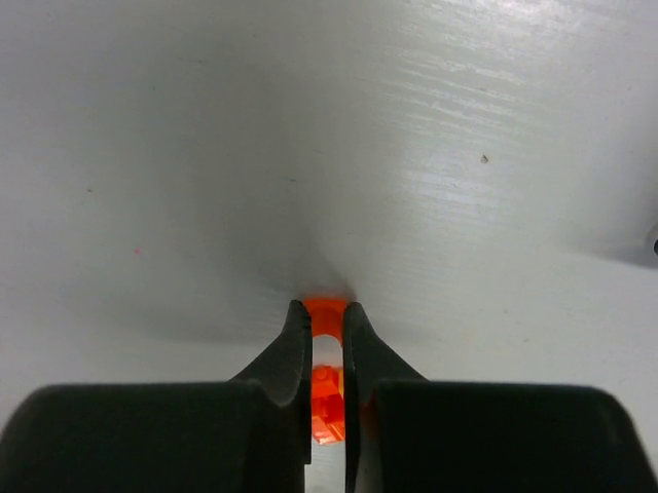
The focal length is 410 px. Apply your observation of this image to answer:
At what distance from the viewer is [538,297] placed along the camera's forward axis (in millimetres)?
148

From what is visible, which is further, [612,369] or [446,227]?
[612,369]

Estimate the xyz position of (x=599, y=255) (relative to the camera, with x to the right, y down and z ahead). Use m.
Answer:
(0.090, 0.002, 0.136)

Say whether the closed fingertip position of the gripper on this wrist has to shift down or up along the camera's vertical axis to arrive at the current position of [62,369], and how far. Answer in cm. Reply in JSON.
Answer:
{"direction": "down", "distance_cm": 3.0}

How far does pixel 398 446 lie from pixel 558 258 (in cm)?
12.4

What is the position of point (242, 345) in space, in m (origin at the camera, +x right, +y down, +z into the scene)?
(-0.038, 0.040, 0.166)

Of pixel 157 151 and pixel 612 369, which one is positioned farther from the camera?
pixel 612 369

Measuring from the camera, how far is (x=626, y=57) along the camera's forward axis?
9.8 cm

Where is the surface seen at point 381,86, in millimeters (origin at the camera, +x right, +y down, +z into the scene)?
(12, -42, 103)

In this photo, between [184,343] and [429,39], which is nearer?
[429,39]

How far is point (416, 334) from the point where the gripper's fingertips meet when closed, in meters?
0.038

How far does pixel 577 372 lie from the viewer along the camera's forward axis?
17.4cm

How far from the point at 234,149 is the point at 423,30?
0.190 ft

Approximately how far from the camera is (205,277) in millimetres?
143

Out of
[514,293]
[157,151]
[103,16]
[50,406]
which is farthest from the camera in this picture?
[514,293]

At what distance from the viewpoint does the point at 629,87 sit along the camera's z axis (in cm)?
10.3

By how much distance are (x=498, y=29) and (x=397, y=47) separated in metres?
0.024

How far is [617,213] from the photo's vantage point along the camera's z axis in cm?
12.5

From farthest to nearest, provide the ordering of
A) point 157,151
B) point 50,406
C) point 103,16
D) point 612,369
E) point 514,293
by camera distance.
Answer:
point 612,369, point 514,293, point 157,151, point 103,16, point 50,406

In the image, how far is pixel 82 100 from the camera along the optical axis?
0.106 meters

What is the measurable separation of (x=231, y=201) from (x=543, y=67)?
0.093 metres

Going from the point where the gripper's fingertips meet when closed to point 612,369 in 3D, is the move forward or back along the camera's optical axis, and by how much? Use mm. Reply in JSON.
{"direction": "forward", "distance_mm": 23}

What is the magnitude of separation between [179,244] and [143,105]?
46 millimetres

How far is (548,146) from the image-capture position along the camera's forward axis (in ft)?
0.369

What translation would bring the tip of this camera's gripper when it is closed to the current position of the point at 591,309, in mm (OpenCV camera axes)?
(99, 0, 2)

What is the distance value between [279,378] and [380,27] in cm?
8.3

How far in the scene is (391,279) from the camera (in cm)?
14.3
